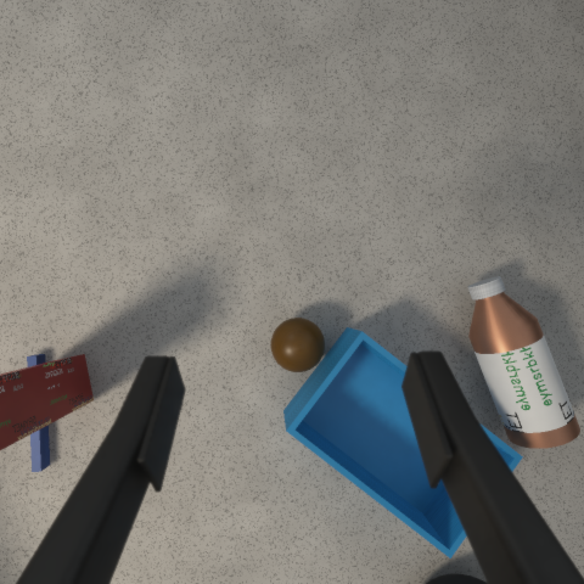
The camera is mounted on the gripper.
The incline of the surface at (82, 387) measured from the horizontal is 90 deg.
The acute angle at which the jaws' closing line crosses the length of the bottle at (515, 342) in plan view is 70 deg.
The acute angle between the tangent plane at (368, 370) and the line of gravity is 90 deg.
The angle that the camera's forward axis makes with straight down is 4 deg.
